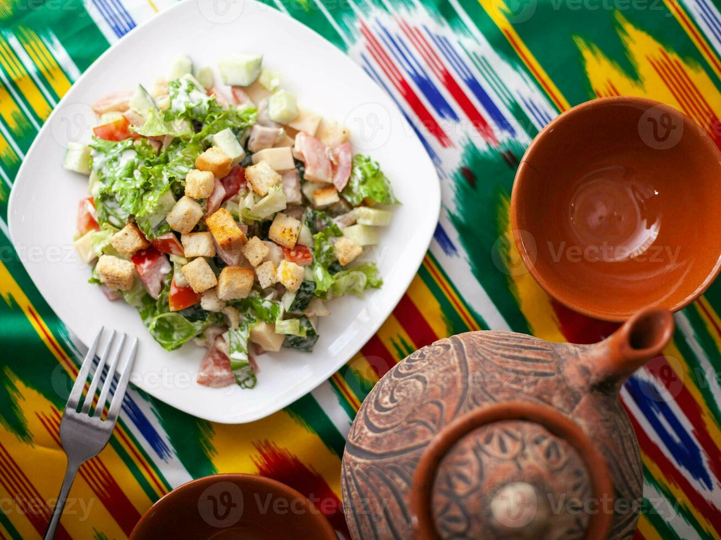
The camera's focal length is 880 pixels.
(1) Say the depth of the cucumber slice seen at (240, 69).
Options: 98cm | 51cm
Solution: 51cm
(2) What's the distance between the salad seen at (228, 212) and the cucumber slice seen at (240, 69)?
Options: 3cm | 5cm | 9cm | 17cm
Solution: 9cm
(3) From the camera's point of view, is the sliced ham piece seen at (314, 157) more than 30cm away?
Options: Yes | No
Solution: Yes
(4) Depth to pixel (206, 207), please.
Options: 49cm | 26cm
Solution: 49cm
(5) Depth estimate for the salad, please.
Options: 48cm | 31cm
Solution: 48cm
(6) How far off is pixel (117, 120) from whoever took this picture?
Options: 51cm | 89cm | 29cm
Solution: 51cm
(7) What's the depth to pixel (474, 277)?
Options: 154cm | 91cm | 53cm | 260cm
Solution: 53cm
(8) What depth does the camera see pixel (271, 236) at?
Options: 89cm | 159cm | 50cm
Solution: 50cm
